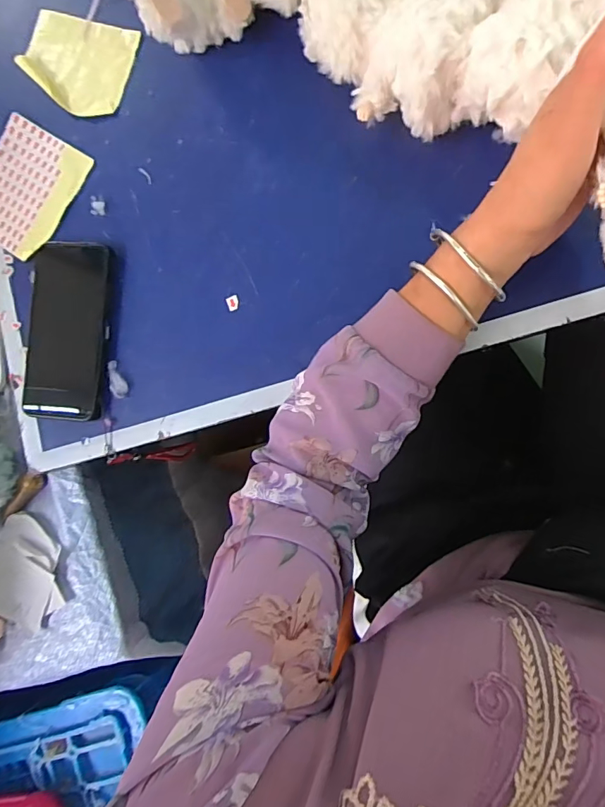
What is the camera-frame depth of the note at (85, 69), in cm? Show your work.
Opposite edges: (13, 57), (124, 90)
Physical size across the line of sight ≈ 11.4 cm
Size in pixels = √((124 - 13)² + (90 - 57)²) = 116 px
Focal length ≈ 460 px
Depth = focal length × physical size / size in pixels = 460 × 11.4 / 116 = 45.2 cm
